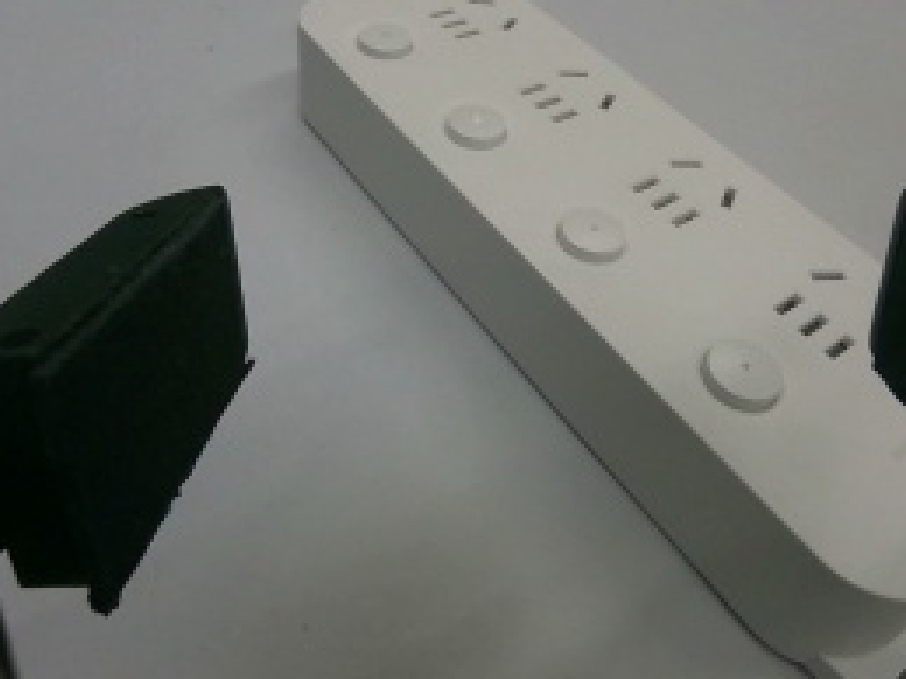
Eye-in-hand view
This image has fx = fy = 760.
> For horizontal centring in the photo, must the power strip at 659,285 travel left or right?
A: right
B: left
B
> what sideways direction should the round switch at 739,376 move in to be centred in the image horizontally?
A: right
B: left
B
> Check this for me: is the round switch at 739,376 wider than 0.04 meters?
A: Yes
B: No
B
